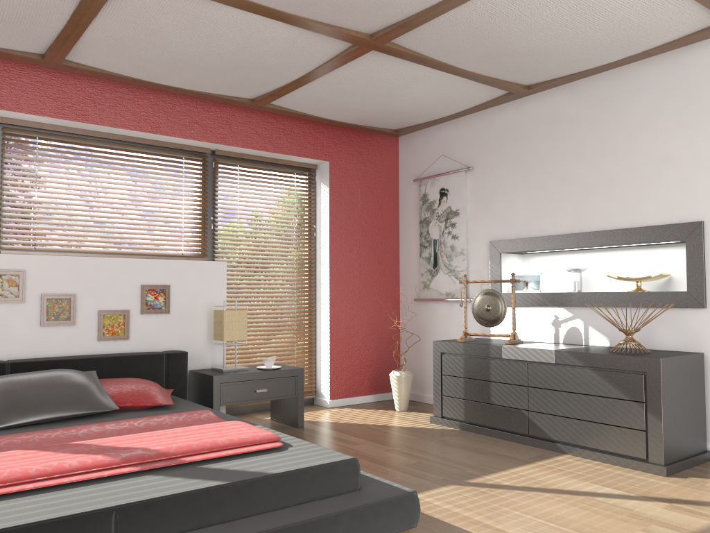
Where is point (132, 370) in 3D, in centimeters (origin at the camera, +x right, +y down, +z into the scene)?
(-143, 67, 395)

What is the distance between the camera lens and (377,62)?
378 cm

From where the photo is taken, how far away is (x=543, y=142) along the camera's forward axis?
4.51 metres

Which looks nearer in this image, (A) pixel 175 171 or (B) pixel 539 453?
(B) pixel 539 453

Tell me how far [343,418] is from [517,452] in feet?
4.86

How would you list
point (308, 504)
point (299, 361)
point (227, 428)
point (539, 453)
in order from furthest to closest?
point (299, 361)
point (539, 453)
point (227, 428)
point (308, 504)

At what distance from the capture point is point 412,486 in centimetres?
304

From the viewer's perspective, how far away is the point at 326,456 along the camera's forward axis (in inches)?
95.1

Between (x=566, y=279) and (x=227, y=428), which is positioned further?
(x=566, y=279)

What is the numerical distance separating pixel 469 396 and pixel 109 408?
7.68 ft

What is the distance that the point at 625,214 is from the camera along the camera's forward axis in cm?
400

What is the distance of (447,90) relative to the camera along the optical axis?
4.23 metres

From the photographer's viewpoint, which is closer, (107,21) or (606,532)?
(606,532)

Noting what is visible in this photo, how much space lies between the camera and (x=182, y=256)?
15.4ft

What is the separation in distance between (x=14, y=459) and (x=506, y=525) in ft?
6.23

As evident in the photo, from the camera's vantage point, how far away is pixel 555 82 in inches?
162

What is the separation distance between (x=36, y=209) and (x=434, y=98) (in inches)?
111

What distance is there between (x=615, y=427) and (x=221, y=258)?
10.1 feet

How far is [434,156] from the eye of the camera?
5.42m

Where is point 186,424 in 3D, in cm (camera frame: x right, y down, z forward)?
(-80, 74, 290)

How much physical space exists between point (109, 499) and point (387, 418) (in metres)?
3.04

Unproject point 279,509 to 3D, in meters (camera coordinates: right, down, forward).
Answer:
(-0.27, 0.86, 2.17)

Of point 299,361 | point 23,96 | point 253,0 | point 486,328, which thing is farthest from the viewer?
point 299,361
